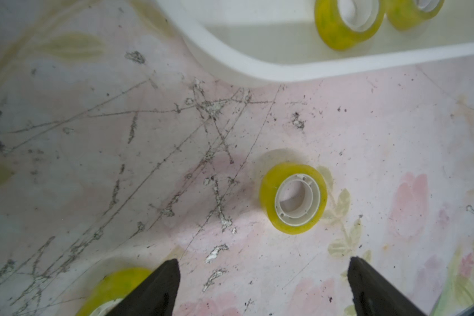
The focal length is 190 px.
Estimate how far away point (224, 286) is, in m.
0.145
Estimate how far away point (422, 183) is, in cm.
19.7
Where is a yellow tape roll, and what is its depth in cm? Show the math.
Position in the image: (296, 218)
Endpoints: (288, 233), (297, 164)
Span in the image = √((297 - 288)² + (233 - 164)²) = 70 px
Actual span ≈ 4.7 cm
Distance from the camera = focal length × actual span / span in the image = 190 × 4.7 / 70 = 12.8 cm
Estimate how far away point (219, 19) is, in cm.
11.8
